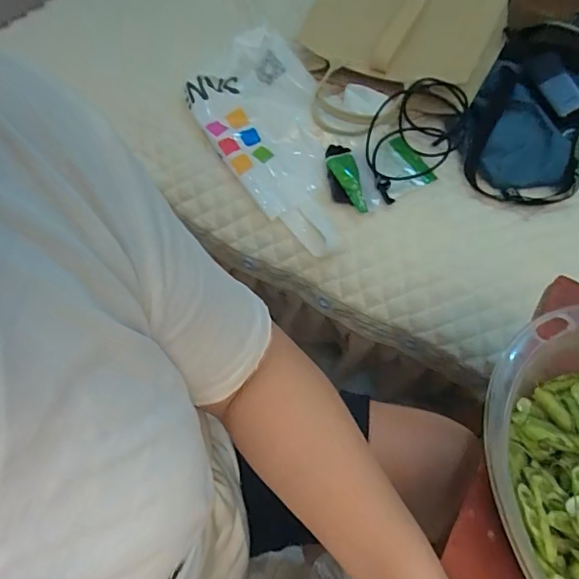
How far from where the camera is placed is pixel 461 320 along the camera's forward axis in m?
0.71

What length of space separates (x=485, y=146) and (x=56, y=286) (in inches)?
30.00

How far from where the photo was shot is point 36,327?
183 mm

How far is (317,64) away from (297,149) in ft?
0.69

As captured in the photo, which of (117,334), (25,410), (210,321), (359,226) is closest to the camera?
(25,410)

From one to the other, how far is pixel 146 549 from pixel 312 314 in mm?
611

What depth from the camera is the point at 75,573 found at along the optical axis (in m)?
0.21

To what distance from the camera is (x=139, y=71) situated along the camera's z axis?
3.651 ft

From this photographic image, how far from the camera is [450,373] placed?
2.506 feet

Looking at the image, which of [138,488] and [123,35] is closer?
[138,488]

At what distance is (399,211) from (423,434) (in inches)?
15.14

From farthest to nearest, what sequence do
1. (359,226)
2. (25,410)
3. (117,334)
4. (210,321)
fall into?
(359,226), (210,321), (117,334), (25,410)

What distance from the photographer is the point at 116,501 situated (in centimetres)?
22.1

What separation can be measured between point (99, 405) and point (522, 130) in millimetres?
813

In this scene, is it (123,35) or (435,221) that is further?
(123,35)

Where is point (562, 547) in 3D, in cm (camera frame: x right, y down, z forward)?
(17.4, 16.5, 30.3)

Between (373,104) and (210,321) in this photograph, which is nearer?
(210,321)

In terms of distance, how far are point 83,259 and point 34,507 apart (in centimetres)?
10.3

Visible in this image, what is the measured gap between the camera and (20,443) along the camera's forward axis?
187mm

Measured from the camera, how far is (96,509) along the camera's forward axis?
0.21 meters

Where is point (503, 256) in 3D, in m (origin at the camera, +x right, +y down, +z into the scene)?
(0.336, -0.052, 0.746)

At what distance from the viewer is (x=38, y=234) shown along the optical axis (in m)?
0.18

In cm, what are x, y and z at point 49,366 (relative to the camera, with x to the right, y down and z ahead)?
(-9.6, 3.1, 19.1)
